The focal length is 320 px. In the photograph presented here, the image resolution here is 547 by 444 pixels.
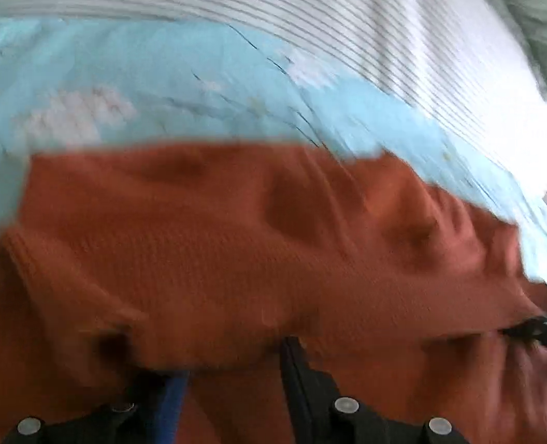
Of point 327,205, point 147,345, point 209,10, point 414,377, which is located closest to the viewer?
point 147,345

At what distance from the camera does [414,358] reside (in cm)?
14.6

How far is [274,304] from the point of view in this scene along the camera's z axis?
119 millimetres

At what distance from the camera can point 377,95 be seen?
38.6 centimetres

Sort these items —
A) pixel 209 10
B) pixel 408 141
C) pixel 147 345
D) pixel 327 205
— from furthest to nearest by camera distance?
pixel 408 141, pixel 209 10, pixel 327 205, pixel 147 345

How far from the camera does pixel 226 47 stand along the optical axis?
0.940ft

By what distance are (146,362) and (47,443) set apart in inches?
1.70

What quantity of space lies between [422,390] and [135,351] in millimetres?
140

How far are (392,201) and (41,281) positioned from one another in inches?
8.16

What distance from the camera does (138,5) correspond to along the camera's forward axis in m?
0.253

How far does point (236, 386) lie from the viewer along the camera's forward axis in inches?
4.28

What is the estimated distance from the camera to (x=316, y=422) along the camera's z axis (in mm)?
70

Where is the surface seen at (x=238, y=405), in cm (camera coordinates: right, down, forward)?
(-1.2, 6.8, 10.4)

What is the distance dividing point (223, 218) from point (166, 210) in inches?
0.97

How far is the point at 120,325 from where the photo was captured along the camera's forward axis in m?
0.086

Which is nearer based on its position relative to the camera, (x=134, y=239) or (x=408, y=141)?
(x=134, y=239)

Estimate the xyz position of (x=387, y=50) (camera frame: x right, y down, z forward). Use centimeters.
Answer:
(15.2, -22.4, 35.4)

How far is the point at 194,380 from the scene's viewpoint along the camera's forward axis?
0.106m

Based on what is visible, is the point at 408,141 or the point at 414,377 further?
the point at 408,141

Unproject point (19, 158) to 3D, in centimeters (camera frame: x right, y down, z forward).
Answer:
(-14.6, -4.3, 14.2)

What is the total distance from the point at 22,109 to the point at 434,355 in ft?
0.996

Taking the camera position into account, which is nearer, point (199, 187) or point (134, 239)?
point (134, 239)

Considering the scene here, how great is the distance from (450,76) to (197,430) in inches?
20.61
